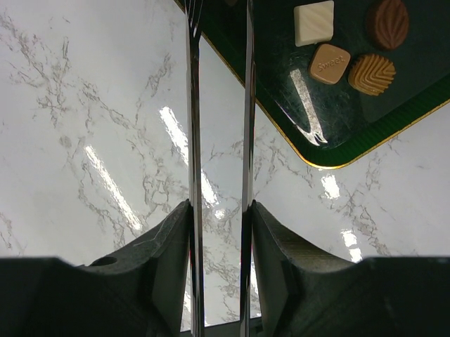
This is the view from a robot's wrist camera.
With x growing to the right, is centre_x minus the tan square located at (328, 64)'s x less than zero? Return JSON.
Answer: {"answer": "yes"}
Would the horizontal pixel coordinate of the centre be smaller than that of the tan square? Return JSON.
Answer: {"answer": "yes"}
